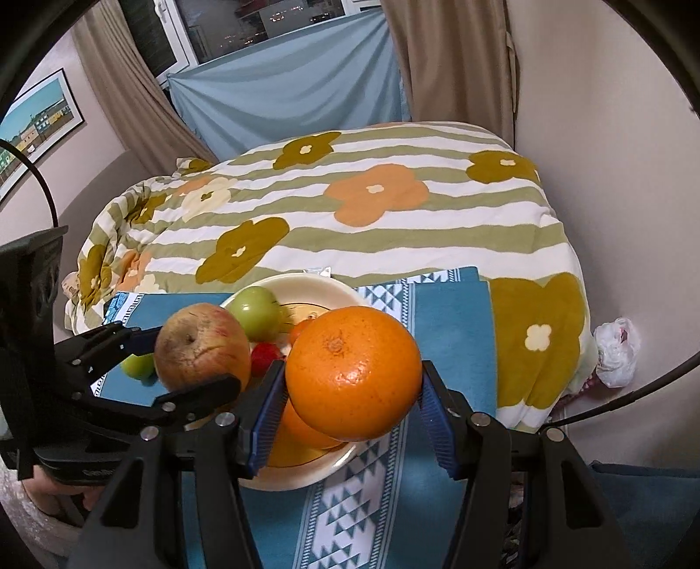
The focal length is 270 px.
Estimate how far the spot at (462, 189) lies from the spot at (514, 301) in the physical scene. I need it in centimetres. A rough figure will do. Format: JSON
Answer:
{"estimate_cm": 36}
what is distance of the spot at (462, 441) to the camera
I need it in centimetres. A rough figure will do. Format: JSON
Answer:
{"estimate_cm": 7}
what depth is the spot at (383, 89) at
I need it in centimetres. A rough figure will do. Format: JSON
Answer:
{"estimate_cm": 103}
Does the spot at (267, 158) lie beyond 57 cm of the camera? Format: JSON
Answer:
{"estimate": true}
